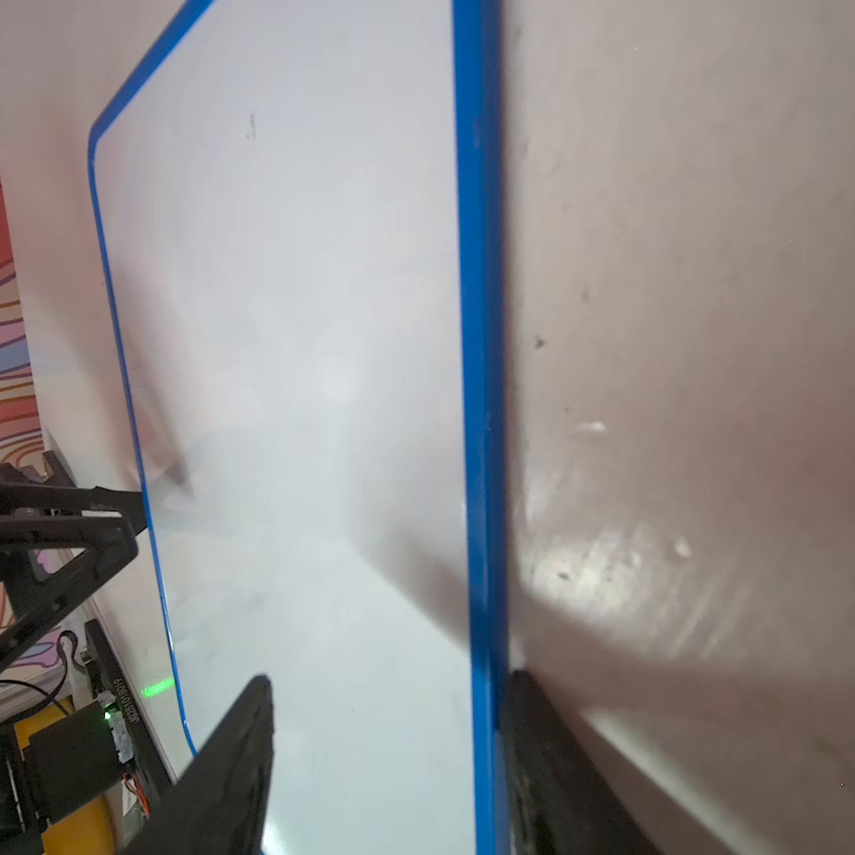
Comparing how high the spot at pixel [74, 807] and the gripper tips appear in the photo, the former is lower.
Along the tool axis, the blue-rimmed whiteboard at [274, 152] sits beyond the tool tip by 77 mm.
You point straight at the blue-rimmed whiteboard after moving 31 mm left and 92 mm up.
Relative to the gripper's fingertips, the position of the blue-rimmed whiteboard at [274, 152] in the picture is higher.
